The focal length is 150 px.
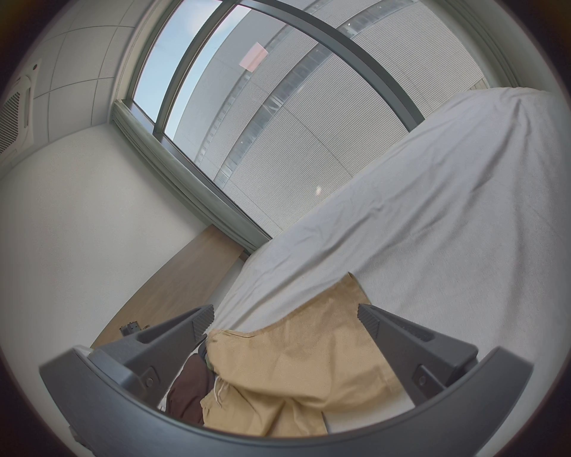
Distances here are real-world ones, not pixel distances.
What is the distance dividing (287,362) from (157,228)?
1354 mm

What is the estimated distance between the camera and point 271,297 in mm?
504

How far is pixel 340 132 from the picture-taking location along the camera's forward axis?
2.768 feet

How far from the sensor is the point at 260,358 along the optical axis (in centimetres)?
29.9

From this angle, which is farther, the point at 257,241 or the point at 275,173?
the point at 257,241

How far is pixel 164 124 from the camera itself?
1.134 metres

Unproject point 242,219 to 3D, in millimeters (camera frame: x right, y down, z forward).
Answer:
(-358, -75, 1273)

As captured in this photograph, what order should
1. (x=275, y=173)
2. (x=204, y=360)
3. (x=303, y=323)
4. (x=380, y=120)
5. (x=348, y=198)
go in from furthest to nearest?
(x=275, y=173) → (x=380, y=120) → (x=348, y=198) → (x=204, y=360) → (x=303, y=323)

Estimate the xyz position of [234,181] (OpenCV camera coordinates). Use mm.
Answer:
(-429, -397, 1250)

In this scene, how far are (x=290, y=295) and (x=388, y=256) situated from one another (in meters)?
0.287

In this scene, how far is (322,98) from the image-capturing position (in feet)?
2.501

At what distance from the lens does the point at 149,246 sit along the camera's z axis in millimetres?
941

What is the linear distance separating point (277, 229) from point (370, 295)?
1.145 meters

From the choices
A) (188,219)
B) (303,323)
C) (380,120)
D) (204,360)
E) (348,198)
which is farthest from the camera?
(188,219)

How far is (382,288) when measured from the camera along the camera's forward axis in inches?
8.85

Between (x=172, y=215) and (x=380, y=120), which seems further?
(x=172, y=215)

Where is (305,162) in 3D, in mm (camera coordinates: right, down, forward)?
(141, -457, 1008)

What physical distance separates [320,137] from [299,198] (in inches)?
18.14

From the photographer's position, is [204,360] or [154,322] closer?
[204,360]

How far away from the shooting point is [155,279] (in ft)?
2.671

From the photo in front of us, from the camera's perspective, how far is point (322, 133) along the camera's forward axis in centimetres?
87.8

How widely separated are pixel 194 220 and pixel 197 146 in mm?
689

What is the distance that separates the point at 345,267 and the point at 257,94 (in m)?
1.169
